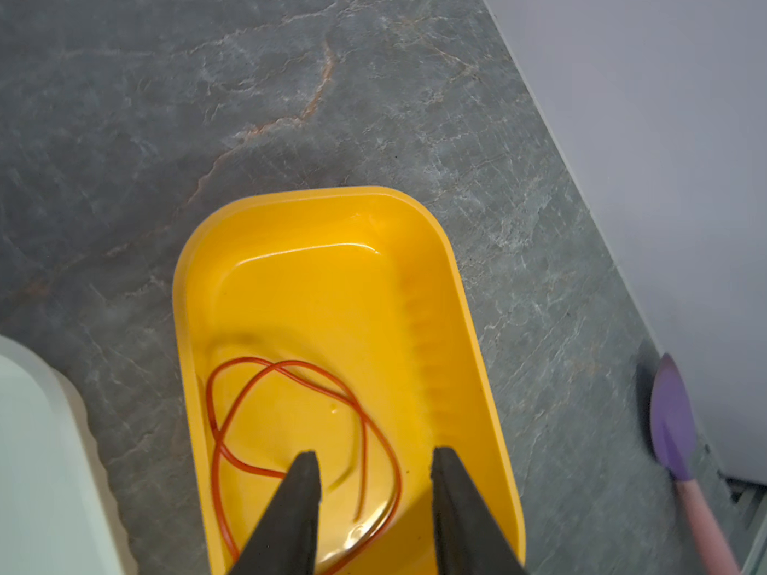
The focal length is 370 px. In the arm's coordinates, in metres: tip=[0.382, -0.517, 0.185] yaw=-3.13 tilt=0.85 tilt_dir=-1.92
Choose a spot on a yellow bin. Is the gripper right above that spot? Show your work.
Yellow bin: at (473, 338)
Going straight down, the gripper lands at: (271, 426)
Gap right in the picture ≈ 0.111 m
Gap up in the picture ≈ 0.049 m
Picture right, in the arm's axes = (cos(yaw), sin(yaw)) = (cos(-3.13), sin(-3.13)) = (-1.000, -0.012)
Picture up, in the arm's axes = (-sin(yaw), cos(yaw)) = (0.012, -1.000)
Move = gap right * picture right + gap up * picture up = 0.111 * (-1.000, -0.012) + 0.049 * (0.012, -1.000) = (-0.110, -0.050) m
Goal = tip + move = (0.382, -0.517) + (-0.110, -0.050) = (0.272, -0.567) m
Distance to move = sqrt((-0.110)^2 + (-0.050)^2) = 0.121 m
Lined up (within 0.02 m)? 0.121 >= 0.02, so no
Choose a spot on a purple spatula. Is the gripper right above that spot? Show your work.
Purple spatula: at (673, 423)
Going straight down, the gripper lands at: (271, 426)
Gap right in the picture ≈ 0.393 m
Gap up in the picture ≈ -0.011 m
Picture right, in the arm's axes = (cos(yaw), sin(yaw)) = (cos(-3.13), sin(-3.13)) = (-1.000, -0.012)
Picture up, in the arm's axes = (-sin(yaw), cos(yaw)) = (0.012, -1.000)
Move = gap right * picture right + gap up * picture up = 0.393 * (-1.000, -0.012) + (-0.011) * (0.012, -1.000) = (-0.393, 0.006) m
Goal = tip + move = (0.382, -0.517) + (-0.393, 0.006) = (-0.011, -0.511) m
Distance to move = sqrt((-0.393)^2 + 0.006^2) = 0.393 m
Lined up (within 0.02 m)? 0.393 >= 0.02, so no
